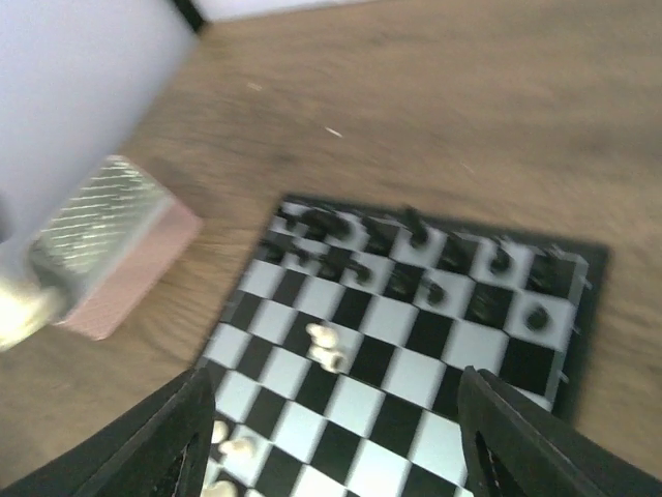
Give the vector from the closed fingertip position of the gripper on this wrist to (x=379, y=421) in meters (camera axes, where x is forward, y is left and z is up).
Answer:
(0.172, -0.032, -0.081)

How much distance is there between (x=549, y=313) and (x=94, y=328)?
42.4cm

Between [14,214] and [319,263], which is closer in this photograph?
[319,263]

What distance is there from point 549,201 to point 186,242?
0.36 m

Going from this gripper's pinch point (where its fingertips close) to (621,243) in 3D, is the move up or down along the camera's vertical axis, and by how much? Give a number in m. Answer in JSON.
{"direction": "up", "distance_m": 0.038}

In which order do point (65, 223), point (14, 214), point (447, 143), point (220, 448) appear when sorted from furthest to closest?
point (14, 214) → point (65, 223) → point (447, 143) → point (220, 448)

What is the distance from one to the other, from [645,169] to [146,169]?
0.57 metres

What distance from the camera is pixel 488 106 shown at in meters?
0.38

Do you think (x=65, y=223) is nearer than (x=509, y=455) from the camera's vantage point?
No

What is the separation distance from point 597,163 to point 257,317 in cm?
30.1

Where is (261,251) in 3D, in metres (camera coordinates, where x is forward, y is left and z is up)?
(0.383, 0.064, -0.003)

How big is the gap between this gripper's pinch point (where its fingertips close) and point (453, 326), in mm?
202

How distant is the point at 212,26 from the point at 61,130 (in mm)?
314

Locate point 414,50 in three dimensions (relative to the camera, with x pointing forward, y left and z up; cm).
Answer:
(46.3, -9.8, 22.9)

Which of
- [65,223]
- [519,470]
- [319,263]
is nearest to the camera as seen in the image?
[519,470]

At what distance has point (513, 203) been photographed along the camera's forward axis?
32.3 cm

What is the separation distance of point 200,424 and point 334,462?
0.675 ft

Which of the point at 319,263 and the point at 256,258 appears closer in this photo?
the point at 319,263

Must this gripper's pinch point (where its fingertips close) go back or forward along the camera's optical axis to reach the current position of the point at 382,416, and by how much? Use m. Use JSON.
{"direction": "forward", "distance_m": 0.172}

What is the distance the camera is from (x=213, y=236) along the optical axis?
0.44 metres

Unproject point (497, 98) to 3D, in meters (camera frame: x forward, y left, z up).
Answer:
(0.382, -0.160, 0.142)

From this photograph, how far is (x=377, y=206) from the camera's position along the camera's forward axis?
1.165 feet

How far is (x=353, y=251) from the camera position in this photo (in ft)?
1.12

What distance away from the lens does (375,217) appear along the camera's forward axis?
34.9 cm

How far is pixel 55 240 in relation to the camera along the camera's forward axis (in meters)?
0.51

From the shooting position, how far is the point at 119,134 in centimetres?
70.2

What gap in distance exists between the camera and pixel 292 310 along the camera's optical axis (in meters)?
0.34
